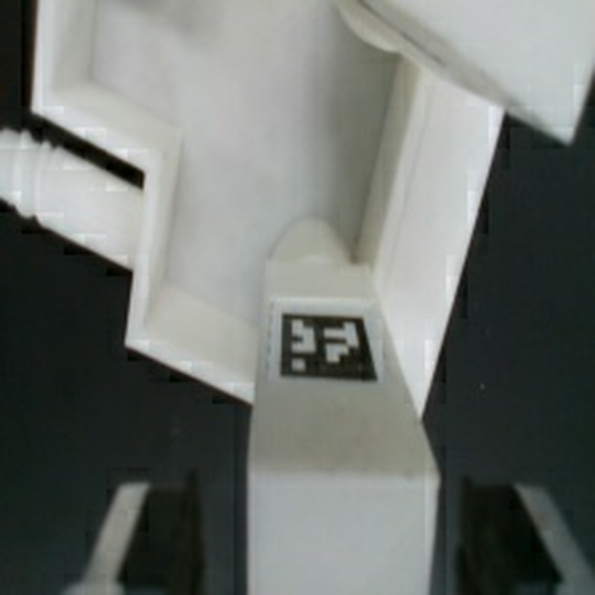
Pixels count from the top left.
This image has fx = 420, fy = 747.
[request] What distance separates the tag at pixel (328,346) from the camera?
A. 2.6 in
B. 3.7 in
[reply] B
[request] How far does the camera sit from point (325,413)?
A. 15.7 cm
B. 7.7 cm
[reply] B
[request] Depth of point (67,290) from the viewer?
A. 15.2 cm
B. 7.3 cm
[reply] A
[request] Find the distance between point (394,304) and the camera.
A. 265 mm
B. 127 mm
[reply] B
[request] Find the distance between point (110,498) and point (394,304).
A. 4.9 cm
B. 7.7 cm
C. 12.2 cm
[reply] C
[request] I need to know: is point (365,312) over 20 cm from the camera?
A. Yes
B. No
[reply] B
